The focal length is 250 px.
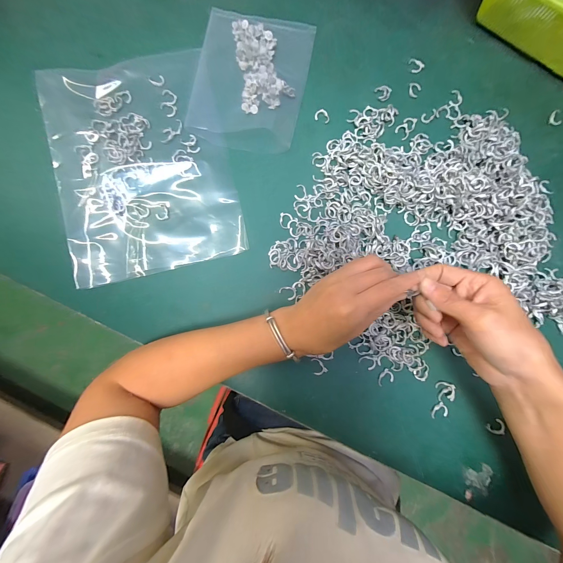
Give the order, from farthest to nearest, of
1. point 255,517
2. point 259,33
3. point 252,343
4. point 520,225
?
1. point 259,33
2. point 520,225
3. point 252,343
4. point 255,517

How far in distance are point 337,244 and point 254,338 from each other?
158 millimetres

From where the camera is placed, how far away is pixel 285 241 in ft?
1.058

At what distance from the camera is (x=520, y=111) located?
34.9cm

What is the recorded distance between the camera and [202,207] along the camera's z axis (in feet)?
1.087

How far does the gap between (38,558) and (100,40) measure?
54.3cm

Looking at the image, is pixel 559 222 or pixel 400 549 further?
pixel 559 222

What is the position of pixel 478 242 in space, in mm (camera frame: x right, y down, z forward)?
(255, -51, 321)

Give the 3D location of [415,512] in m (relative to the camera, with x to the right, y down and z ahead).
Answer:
(0.516, 0.892, 0.958)

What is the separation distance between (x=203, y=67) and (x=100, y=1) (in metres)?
0.176

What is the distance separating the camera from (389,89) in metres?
0.344

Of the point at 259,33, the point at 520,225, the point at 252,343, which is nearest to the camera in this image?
the point at 252,343

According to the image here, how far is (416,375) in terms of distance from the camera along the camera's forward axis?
12.25 inches

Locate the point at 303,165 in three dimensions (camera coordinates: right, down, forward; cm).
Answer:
(2.9, -15.7, 33.6)

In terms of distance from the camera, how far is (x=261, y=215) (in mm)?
329

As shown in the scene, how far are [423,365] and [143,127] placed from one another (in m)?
0.478

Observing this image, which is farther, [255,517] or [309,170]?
[309,170]

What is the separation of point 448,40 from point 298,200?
316 mm

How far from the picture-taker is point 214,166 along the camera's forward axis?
334mm

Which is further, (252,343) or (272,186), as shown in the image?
(272,186)

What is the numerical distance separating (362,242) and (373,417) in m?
0.217

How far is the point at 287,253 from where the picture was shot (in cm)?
32.1

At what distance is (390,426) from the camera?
300mm
